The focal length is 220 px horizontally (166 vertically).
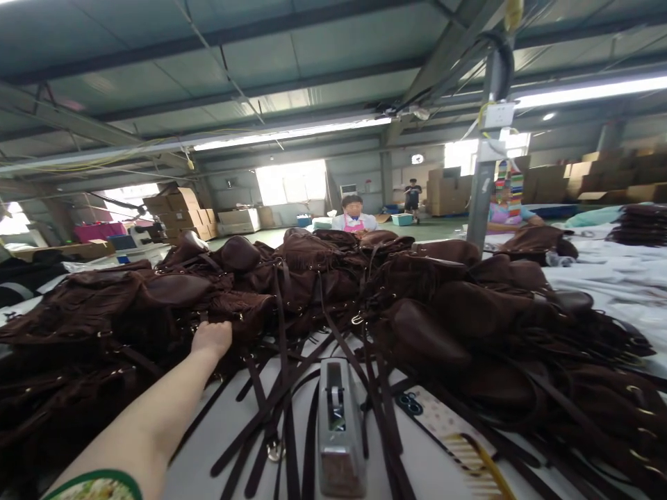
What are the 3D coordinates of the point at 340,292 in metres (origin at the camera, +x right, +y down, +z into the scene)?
(0.023, 0.198, 0.768)

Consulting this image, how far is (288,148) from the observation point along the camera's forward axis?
5.42m

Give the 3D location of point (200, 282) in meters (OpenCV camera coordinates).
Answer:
(-0.414, 0.134, 0.636)

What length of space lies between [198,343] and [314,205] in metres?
6.72

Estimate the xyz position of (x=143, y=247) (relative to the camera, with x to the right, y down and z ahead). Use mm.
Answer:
(-2182, -34, 2275)

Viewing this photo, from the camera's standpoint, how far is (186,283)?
60.7cm

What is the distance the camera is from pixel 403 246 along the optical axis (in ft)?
3.27

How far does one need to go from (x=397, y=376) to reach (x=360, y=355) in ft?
0.34

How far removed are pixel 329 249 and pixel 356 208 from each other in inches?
46.05

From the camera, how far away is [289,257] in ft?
2.85

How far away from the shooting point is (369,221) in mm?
2148

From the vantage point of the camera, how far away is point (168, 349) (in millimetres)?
508

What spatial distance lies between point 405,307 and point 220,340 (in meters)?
0.44

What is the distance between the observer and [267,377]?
0.55 meters

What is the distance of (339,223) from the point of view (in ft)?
6.57

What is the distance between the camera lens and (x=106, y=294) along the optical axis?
1.533ft
